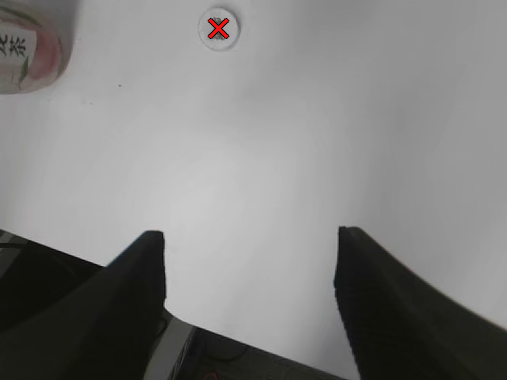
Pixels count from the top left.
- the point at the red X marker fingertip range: 21 centimeters
